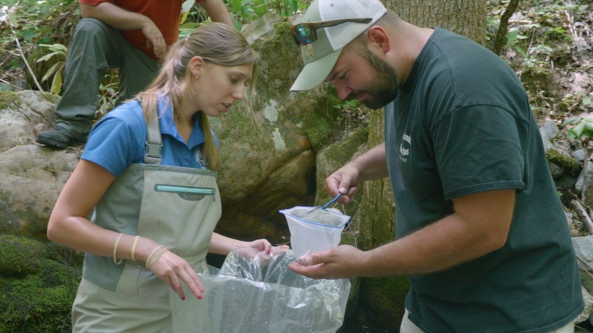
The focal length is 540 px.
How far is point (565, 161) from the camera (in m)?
4.594
